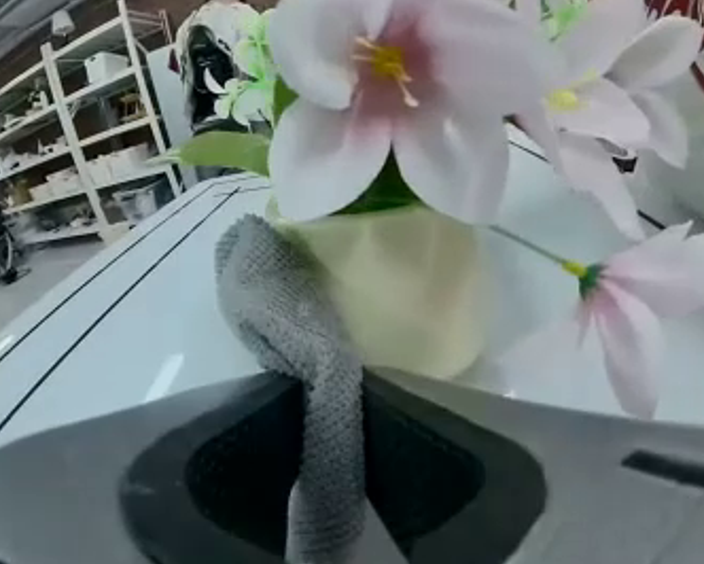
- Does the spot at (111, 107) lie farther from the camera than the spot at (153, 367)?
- Yes
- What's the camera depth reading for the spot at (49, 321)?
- The spot at (49, 321) sits about 22 centimetres away.
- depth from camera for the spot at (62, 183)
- Depth: 244 centimetres.
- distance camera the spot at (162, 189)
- Approximately 255 centimetres.
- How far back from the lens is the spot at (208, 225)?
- Its depth is about 36 centimetres.
